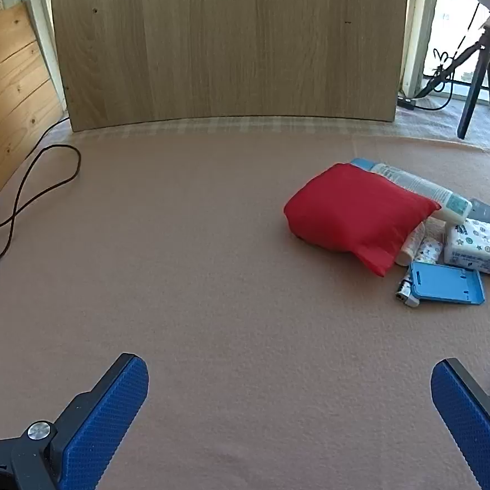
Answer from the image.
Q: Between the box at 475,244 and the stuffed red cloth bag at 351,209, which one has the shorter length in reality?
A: The box
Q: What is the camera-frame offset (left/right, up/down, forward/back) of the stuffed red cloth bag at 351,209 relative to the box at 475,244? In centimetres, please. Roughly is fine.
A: 12 cm to the left, 3 cm up and 0 cm forward
